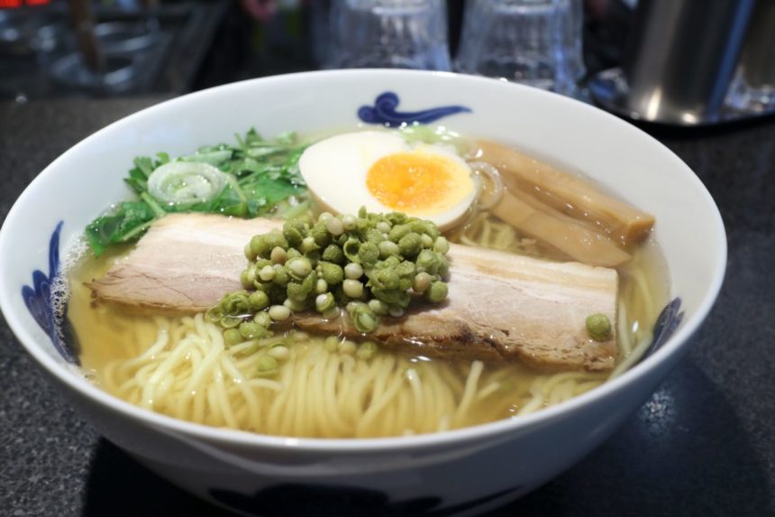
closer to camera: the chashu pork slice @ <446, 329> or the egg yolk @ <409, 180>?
the chashu pork slice
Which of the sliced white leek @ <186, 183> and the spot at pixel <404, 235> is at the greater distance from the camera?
the sliced white leek @ <186, 183>
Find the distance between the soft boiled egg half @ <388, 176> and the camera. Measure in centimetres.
32.9 centimetres
